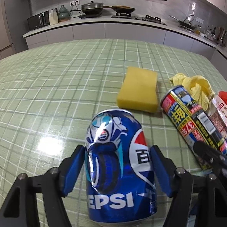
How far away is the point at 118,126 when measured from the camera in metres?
0.107

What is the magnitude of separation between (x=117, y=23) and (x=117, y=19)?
5.7 centimetres

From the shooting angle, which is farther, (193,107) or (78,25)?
(78,25)

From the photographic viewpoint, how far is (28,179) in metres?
0.062

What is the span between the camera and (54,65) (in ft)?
0.933

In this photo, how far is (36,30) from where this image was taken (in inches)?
44.70

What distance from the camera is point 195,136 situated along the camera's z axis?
0.419 ft

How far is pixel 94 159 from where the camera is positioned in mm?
92

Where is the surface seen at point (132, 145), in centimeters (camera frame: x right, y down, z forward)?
(1.6, 2.7, 9.8)

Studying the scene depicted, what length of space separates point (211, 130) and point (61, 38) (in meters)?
1.788

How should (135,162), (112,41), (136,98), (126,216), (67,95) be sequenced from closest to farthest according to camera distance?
(126,216)
(135,162)
(136,98)
(67,95)
(112,41)

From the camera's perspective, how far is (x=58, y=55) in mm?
324

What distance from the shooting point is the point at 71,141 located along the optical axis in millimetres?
157

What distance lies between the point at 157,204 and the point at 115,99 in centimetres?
17.5

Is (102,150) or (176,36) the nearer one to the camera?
(102,150)

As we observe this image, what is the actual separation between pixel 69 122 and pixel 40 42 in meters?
1.868

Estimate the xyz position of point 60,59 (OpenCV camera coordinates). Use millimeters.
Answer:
(-157, -161, 302)
